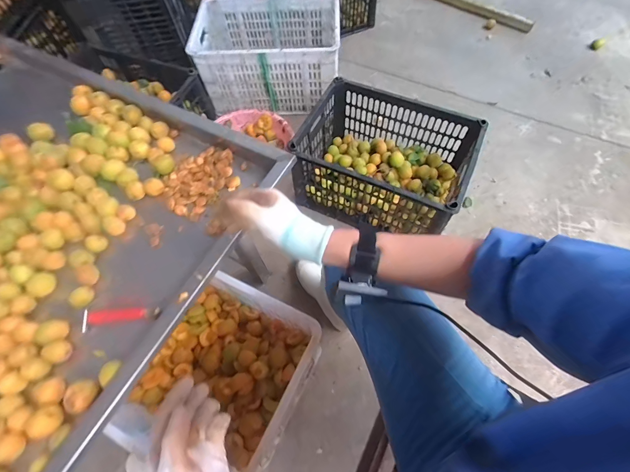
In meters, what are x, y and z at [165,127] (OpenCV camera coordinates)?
(-0.331, -0.241, 0.696)

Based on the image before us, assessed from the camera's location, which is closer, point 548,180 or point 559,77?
point 548,180

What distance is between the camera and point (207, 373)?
2.429 feet

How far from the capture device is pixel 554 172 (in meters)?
1.10

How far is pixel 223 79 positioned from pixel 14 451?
3.736 feet

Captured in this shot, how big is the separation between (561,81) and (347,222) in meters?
1.12

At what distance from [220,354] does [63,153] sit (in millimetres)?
552

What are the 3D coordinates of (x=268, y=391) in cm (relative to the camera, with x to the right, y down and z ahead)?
(-10.7, 36.3, 71.8)

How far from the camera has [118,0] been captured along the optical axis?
3.307ft

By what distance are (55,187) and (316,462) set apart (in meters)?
0.86

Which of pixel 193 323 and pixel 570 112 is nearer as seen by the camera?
pixel 193 323

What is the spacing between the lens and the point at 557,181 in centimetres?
108.4

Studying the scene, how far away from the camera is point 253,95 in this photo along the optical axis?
1.21 m

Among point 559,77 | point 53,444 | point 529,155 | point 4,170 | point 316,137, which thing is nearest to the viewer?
point 53,444

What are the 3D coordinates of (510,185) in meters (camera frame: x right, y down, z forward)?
(0.688, -0.178, 1.084)

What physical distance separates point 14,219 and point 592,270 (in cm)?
86.3

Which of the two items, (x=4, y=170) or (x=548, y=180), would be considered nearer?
(x=4, y=170)

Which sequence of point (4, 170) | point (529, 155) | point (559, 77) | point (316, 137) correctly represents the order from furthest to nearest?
point (559, 77) > point (529, 155) > point (316, 137) > point (4, 170)

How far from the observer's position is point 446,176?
3.263 feet

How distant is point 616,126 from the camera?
114.4 centimetres

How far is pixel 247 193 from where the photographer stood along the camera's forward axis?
39.3 centimetres

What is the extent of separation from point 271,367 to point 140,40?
118.9 centimetres

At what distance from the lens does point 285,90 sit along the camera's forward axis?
118.7 centimetres
